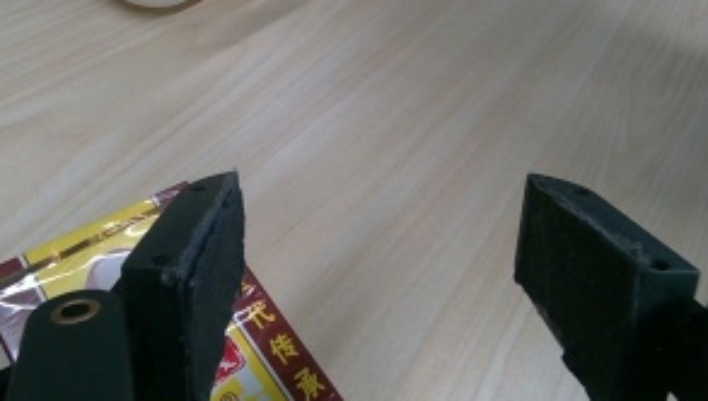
From this vantage point, how far off is point (42, 329)?
The camera is 6 cm from point (42, 329).
From this vantage point, how far off is point (465, 196)?
The camera is 21 cm from point (465, 196).
From this vantage point, how far off is point (136, 172)?
The camera is 18 cm from point (136, 172).
From this vantage point, how far off is point (358, 44)?
The camera is 25 cm from point (358, 44).
From this vantage point, how far off is point (402, 349)?
The camera is 17 cm from point (402, 349).
